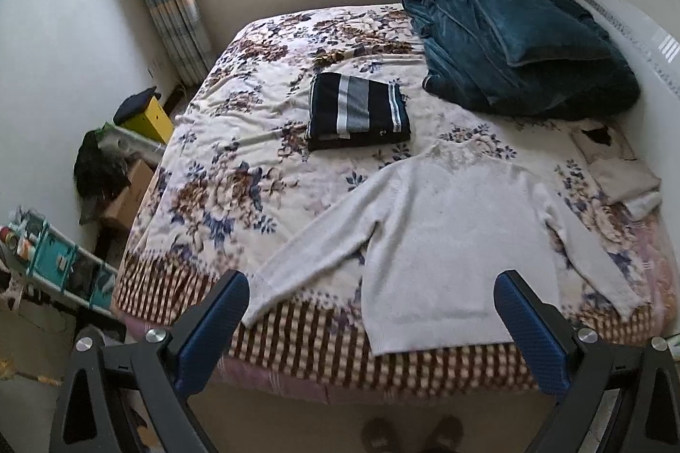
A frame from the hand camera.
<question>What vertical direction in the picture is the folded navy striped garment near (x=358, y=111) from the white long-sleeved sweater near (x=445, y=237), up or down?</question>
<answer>Up.</answer>
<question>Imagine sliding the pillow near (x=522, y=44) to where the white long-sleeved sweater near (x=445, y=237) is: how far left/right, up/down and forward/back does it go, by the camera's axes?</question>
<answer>Left: 29.3 centimetres, then down: 53.6 centimetres, then back: 12.3 centimetres.</answer>
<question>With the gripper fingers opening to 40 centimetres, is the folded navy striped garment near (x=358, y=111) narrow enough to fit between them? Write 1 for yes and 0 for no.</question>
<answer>1</answer>
